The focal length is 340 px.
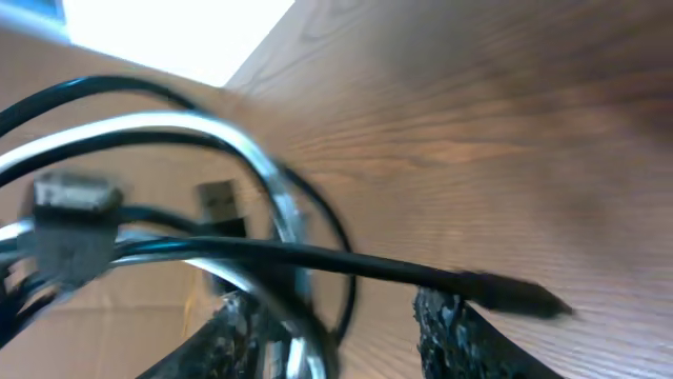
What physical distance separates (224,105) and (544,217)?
852 millimetres

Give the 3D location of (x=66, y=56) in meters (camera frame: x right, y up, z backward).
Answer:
(-0.616, 0.304, -0.780)

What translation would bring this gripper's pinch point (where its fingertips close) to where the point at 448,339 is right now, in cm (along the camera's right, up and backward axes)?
(2.4, 0.4, 2.6)

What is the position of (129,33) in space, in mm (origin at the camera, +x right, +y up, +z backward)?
(-443, 337, -736)

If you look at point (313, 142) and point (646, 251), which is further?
point (313, 142)

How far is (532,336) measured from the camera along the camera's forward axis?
0.193 meters

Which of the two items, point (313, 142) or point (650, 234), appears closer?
point (650, 234)

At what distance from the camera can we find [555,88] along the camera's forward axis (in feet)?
0.666

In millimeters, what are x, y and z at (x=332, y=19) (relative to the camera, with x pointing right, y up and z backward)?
(-1, 228, -459)

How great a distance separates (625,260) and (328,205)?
27.5 cm

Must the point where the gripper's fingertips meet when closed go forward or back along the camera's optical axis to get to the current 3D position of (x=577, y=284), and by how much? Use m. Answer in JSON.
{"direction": "forward", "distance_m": 0.083}

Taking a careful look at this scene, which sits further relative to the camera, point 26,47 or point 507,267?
point 26,47

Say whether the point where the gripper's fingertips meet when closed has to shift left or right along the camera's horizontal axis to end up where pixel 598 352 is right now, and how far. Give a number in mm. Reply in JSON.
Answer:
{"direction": "right", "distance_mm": 131}

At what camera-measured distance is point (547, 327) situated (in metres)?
0.187

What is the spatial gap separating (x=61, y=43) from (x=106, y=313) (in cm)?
63.2

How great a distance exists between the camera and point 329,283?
1.221 ft

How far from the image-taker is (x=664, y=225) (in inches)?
6.06

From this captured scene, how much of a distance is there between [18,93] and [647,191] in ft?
3.383

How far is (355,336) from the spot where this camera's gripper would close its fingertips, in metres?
0.251

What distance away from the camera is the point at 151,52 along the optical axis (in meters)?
0.802

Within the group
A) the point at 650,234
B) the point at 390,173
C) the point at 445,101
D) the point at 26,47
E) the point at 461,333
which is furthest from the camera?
the point at 26,47

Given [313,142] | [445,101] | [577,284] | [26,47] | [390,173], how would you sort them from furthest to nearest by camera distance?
[26,47]
[313,142]
[390,173]
[445,101]
[577,284]

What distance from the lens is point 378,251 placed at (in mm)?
314

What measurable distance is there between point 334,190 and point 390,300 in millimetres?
144

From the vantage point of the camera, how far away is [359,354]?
1.027 ft

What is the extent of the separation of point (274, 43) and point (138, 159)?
477 mm

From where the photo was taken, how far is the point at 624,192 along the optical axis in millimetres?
168
